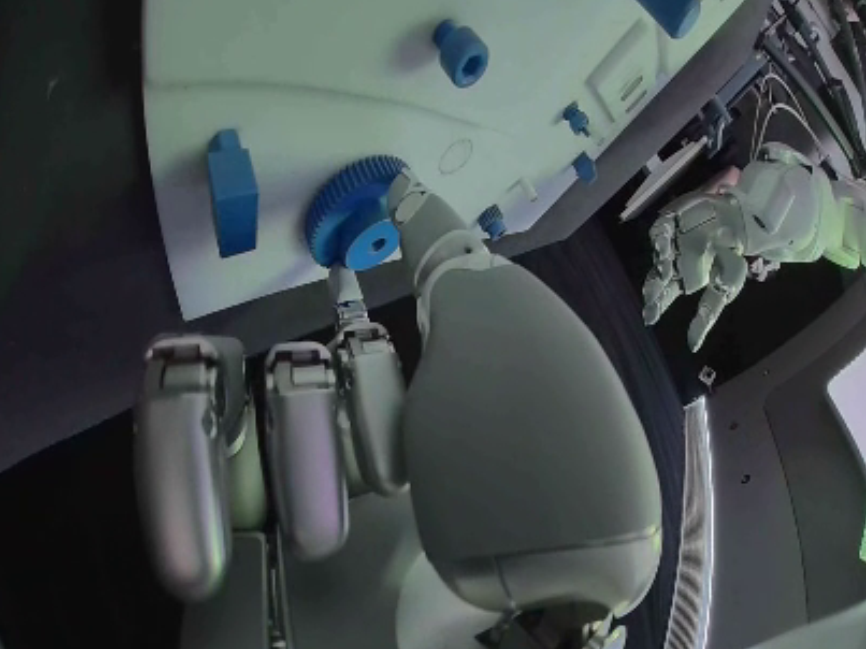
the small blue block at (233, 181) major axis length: 3.2 cm
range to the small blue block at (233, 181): 6.4 cm
